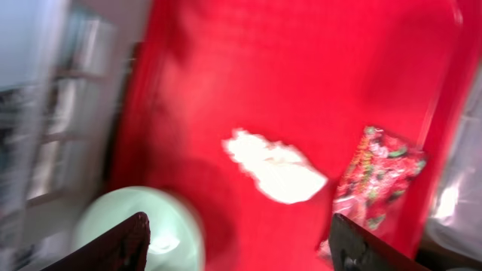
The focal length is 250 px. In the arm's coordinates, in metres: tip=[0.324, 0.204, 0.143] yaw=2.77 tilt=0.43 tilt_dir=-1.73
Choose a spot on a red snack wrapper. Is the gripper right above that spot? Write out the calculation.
Red snack wrapper: pixel (388, 162)
Going straight down, the gripper lands at: (253, 168)
Gap right in the picture ≈ 0.126 m
Gap up in the picture ≈ 0.008 m
Picture right, in the arm's axes = (cos(yaw), sin(yaw)) = (cos(2.77), sin(2.77)) = (-0.932, 0.363)
Picture up, in the arm's axes = (-sin(yaw), cos(yaw)) = (-0.363, -0.932)
Move = gap right × picture right + gap up × picture up = 0.126 × (-0.932, 0.363) + 0.008 × (-0.363, -0.932) = (-0.120, 0.038) m
Goal = tip + move = (0.324, 0.204) + (-0.120, 0.038) = (0.204, 0.242) m
Distance to move = √((-0.120)² + 0.038²) = 0.126 m
Lined up (within 0.02 m)? 0.126 ≥ 0.02, so no
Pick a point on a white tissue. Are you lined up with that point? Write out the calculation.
White tissue: pixel (275, 164)
Going straight down, the gripper lands at: (253, 168)
Gap right in the picture ≈ 0.020 m
Gap up in the picture ≈ 0.006 m
Picture right, in the arm's axes = (cos(yaw), sin(yaw)) = (cos(2.77), sin(2.77)) = (-0.932, 0.363)
Picture up, in the arm's axes = (-sin(yaw), cos(yaw)) = (-0.363, -0.932)
Move = gap right × picture right + gap up × picture up = 0.020 × (-0.932, 0.363) + 0.006 × (-0.363, -0.932) = (-0.021, 0.002) m
Goal = tip + move = (0.324, 0.204) + (-0.021, 0.002) = (0.303, 0.206) m
Distance to move = √((-0.021)² + 0.002²) = 0.021 m
Lined up (within 0.02 m)? 0.021 ≥ 0.02, so no
